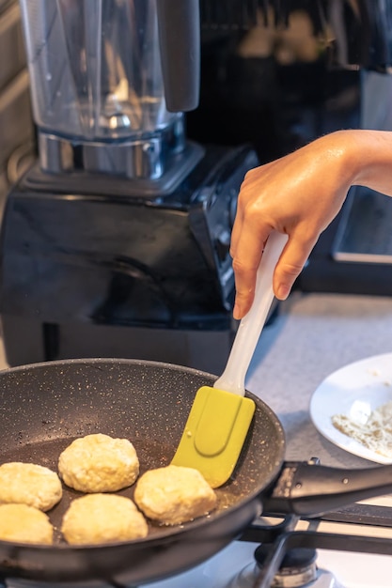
Q: Which is at less depth: point (125,224) or the yellow silicone spatula? Format: JSON
A: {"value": "yellow silicone spatula"}
Q: Which is at less depth: point (32,332) or the spatula white handle @ (253,319)? Format: JSON
A: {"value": "spatula white handle @ (253,319)"}
Q: What distance is there between point (28,410) and the yellow silicone spatula @ (228,391) in m? Format: JSON
A: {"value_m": 0.20}
Q: What depth would a depth sensor at the camera report for point (28,410) in m? Format: JSON
A: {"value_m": 1.21}
Q: I want to know how far point (28,391) is from the camera. Use m. Format: JSON
A: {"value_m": 1.20}
Q: Say how far the spatula white handle @ (253,319) is from point (125,224). Use m. Format: JSON
A: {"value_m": 0.26}
